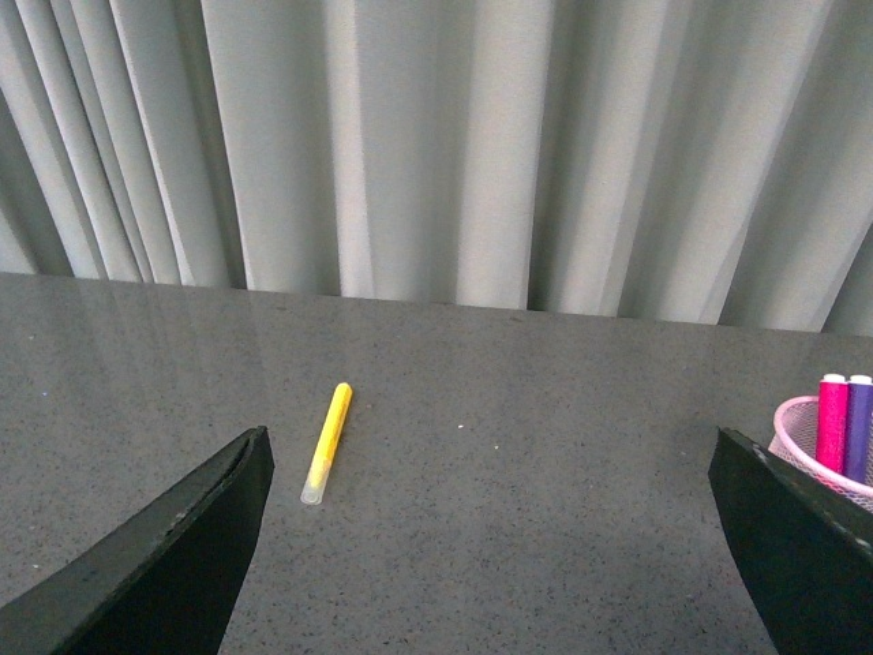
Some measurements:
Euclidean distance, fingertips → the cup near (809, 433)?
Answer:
0.395 m
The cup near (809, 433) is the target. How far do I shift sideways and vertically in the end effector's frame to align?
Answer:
right by 0.263 m and down by 0.188 m
